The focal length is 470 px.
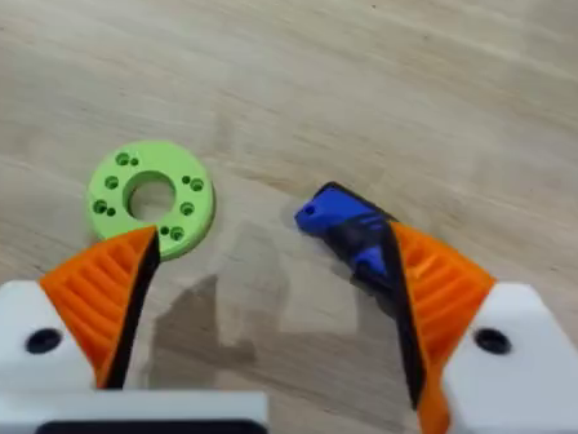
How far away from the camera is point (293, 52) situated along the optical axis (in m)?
0.40

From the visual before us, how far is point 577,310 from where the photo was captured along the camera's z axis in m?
0.36

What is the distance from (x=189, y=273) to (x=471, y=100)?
0.891 feet

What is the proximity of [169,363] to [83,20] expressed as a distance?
29.0cm

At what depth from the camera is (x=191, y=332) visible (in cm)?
32.6

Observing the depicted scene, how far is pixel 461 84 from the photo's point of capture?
0.41m

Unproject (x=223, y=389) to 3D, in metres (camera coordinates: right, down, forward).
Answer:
(-0.045, 0.117, 0.319)

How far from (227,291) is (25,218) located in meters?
0.16

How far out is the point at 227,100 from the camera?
379mm

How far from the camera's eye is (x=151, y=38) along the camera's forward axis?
1.271ft

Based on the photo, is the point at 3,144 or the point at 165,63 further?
the point at 165,63

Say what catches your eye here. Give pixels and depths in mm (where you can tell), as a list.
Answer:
- lime-green ring-shaped disc [151,198]
- screwdriver [348,224]: 324 mm

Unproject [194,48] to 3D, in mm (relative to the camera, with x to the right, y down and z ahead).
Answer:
(-80, -141, 389)

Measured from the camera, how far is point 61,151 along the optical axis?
1.152 ft

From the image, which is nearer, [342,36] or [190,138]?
[190,138]

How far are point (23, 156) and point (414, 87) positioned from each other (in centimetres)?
31.8

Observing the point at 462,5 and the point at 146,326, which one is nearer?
the point at 146,326

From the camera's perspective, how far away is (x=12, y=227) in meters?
0.33
